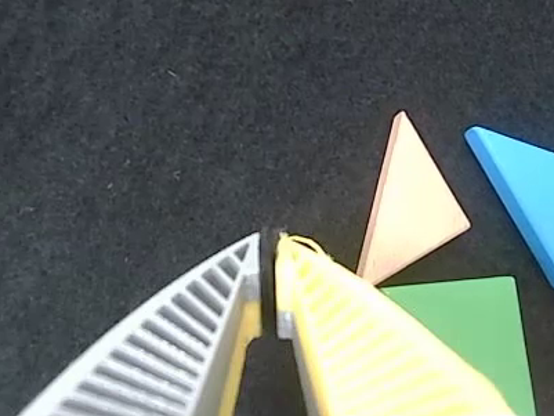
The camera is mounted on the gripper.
> How far apart, point to point, are point (387, 90) and point (278, 360) in centimetres?
Approx. 7.6 centimeters
> How far off is point (438, 2) from whoever took this picture in centimetres?
Approx. 17.4 centimeters
> Is the camera more than 9 centimeters away from point (90, 165)?
Yes
> Estimate the real-world distance between point (303, 68) and point (90, 165). I need it in centimetres.
Approx. 6.0 centimeters
